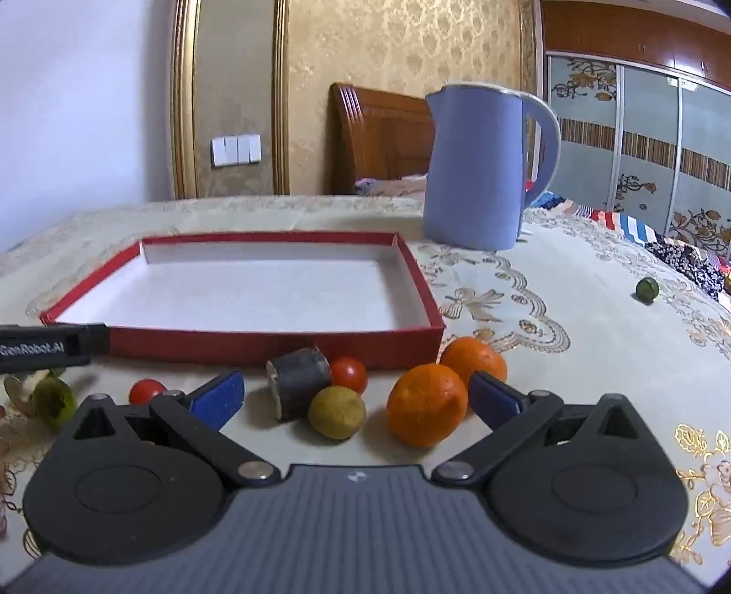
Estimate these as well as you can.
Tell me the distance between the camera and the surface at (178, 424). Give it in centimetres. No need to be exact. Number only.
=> 7
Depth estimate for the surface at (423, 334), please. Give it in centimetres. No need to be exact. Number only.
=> 21
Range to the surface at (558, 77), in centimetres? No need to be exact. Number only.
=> 261
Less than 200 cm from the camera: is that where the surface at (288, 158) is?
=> Yes.
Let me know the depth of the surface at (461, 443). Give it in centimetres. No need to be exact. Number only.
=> 17
